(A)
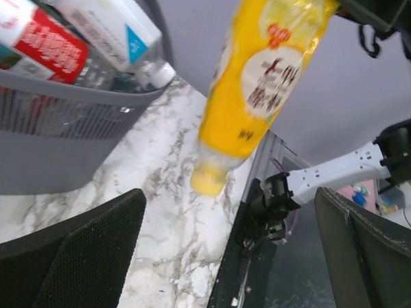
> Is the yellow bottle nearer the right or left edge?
Right.
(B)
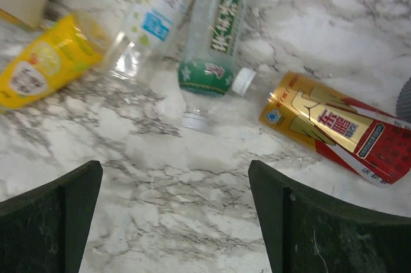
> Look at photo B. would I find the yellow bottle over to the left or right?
Left.
